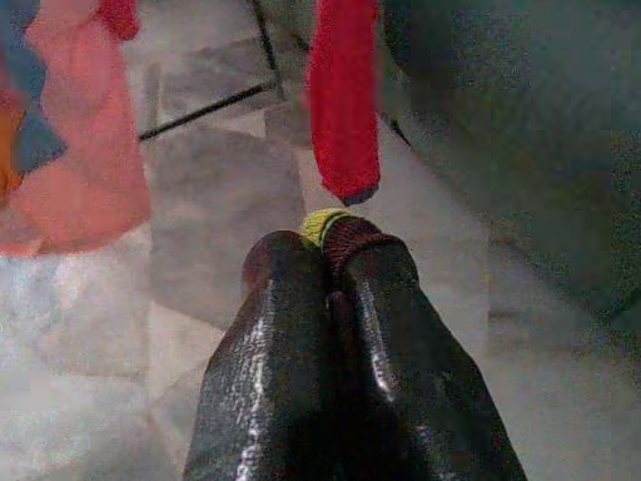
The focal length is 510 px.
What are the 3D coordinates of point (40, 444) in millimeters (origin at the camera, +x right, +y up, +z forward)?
(-407, -296, 722)

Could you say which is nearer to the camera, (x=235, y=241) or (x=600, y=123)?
(x=600, y=123)

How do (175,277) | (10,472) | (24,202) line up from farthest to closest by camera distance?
(175,277), (10,472), (24,202)

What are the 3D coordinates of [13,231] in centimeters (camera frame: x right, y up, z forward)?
(-28.9, 0.9, 46.2)

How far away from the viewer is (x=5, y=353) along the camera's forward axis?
798 millimetres

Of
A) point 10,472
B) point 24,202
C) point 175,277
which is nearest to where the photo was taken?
point 24,202

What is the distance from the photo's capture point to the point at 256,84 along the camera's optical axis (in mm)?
1177

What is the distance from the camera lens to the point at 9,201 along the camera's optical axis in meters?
0.448

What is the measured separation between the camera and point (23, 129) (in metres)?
0.452

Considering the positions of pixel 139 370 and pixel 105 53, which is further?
pixel 139 370

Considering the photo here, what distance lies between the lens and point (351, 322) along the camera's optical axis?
0.236 feet

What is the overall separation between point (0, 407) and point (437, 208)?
79.7 cm

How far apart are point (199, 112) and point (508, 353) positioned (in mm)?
791

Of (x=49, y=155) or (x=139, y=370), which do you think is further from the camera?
(x=139, y=370)

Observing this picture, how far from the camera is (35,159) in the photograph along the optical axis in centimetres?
46.9

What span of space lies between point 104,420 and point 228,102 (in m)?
0.713

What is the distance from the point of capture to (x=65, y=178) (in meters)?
0.505

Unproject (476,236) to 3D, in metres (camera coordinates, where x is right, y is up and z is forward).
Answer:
(0.277, 0.008, 0.923)

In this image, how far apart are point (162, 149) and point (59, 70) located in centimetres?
57.1

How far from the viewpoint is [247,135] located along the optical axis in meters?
1.077

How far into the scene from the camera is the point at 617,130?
22.44 inches
